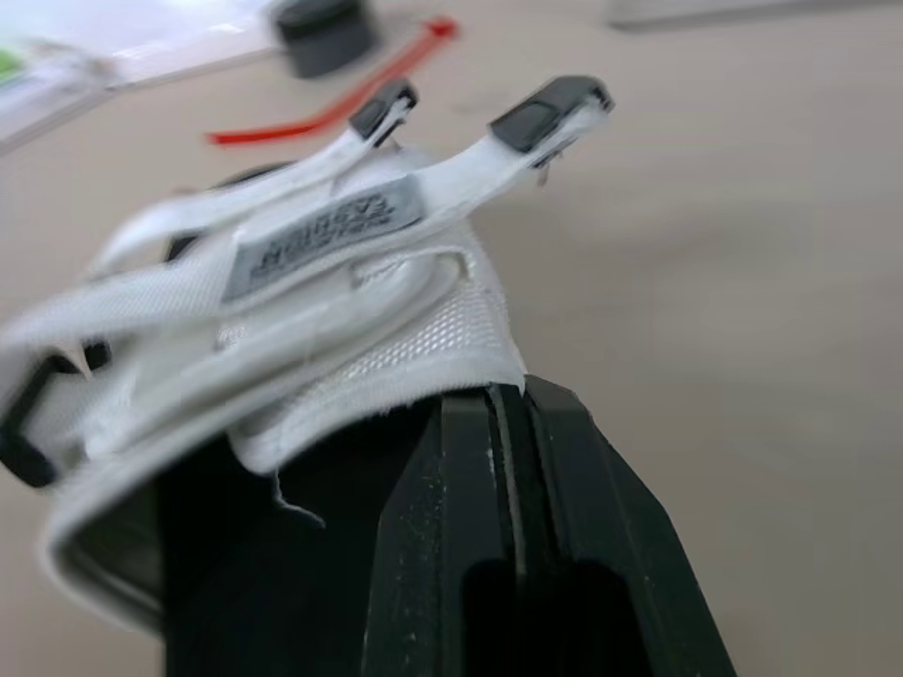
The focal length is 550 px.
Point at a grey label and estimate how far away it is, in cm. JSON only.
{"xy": [381, 210], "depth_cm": 10.8}
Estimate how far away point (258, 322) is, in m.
0.101
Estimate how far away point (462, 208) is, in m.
0.106
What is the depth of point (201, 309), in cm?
10.6
